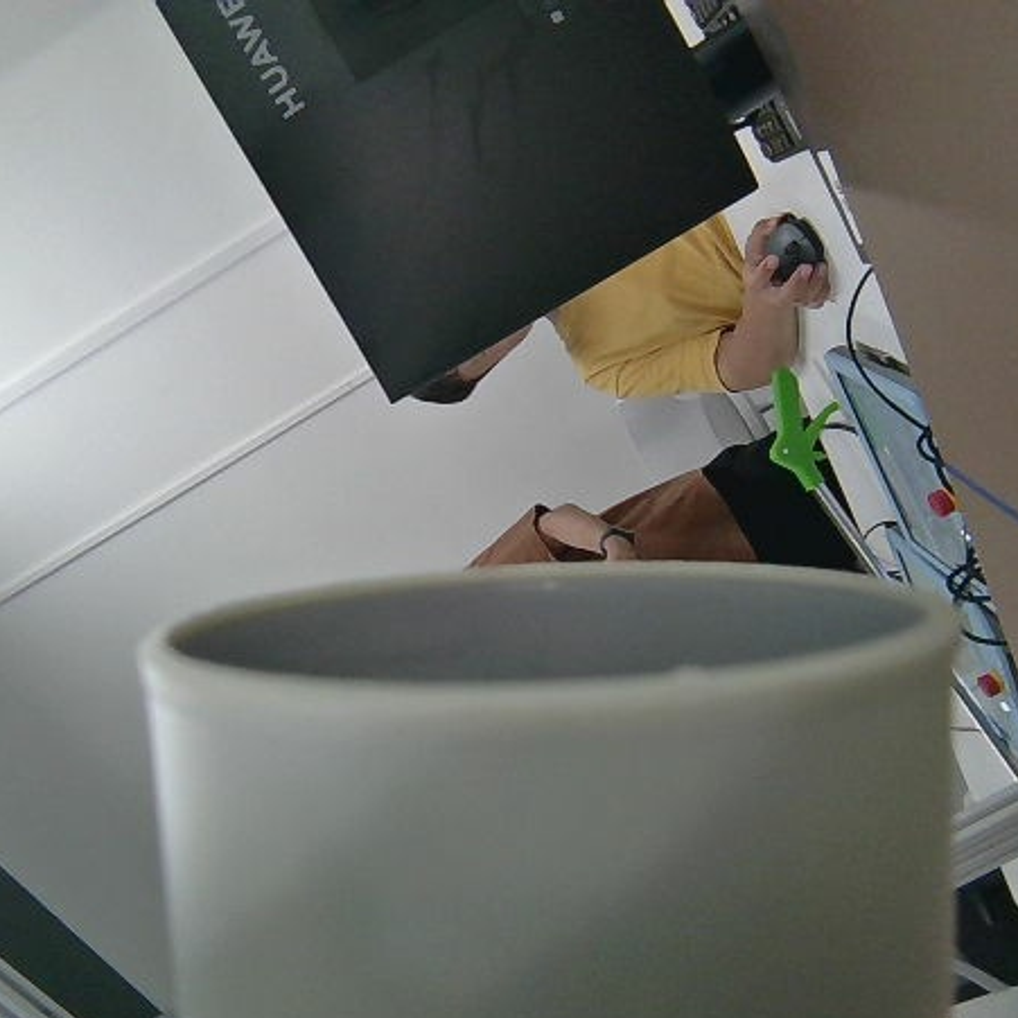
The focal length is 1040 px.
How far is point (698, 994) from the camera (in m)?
0.102
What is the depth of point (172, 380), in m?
2.632
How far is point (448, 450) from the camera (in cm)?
280.9
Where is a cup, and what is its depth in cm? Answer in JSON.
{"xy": [511, 825], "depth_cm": 9.7}
